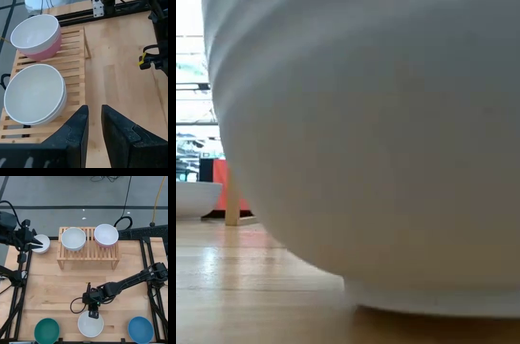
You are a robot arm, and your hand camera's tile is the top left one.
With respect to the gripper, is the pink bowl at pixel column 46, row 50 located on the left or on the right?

left

